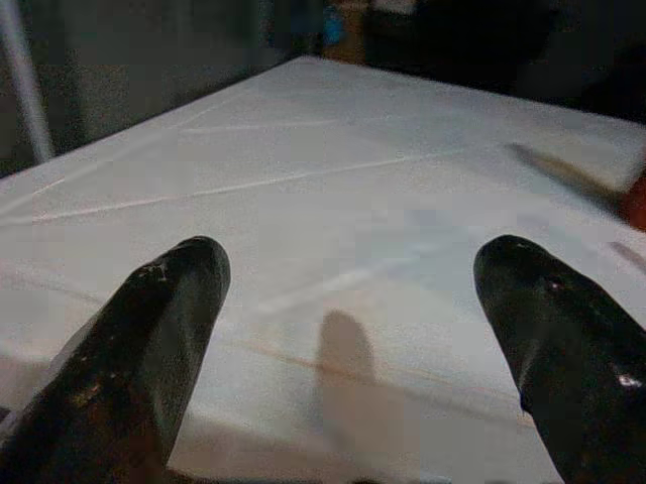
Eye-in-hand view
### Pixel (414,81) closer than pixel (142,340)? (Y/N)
N.

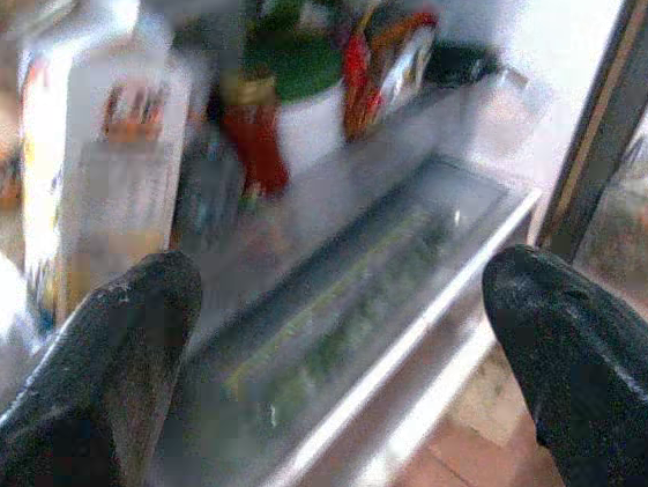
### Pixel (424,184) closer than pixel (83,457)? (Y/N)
N.

